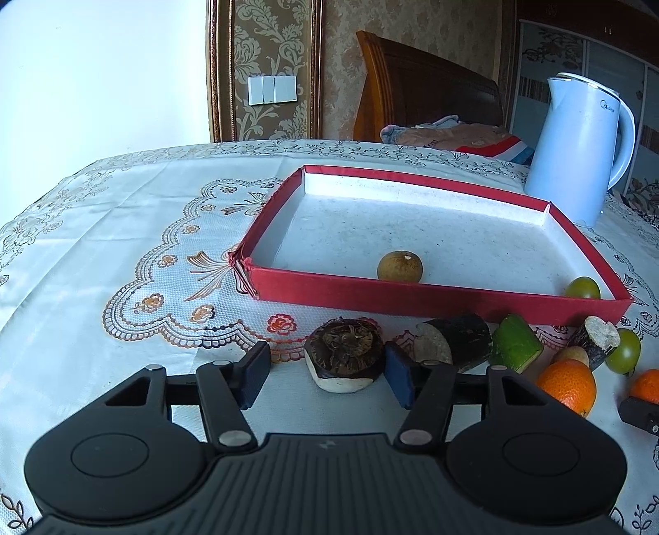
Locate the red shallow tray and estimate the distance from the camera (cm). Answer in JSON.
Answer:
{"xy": [433, 290], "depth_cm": 17.4}

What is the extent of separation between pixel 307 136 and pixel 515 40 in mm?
3066

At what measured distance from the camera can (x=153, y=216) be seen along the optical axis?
303mm

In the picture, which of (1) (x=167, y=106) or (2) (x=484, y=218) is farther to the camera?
(1) (x=167, y=106)

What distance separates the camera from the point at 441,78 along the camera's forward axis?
4.403ft

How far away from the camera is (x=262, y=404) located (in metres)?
0.144

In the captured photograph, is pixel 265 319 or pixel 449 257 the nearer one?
pixel 265 319

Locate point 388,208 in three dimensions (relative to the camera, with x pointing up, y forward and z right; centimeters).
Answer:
(7.1, 32.4, 6.7)

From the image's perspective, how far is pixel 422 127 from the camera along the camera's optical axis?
1.238 m

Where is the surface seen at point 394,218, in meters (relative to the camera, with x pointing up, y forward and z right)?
(0.056, 0.307, 0.070)

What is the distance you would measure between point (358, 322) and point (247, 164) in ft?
1.189

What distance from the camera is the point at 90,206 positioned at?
1.094ft

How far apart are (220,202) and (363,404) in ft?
0.907

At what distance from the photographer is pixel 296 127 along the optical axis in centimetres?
95.8

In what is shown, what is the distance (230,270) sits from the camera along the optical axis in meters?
0.226

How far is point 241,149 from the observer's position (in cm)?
52.7

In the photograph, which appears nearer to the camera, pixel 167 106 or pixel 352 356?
pixel 352 356

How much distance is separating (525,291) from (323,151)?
415mm
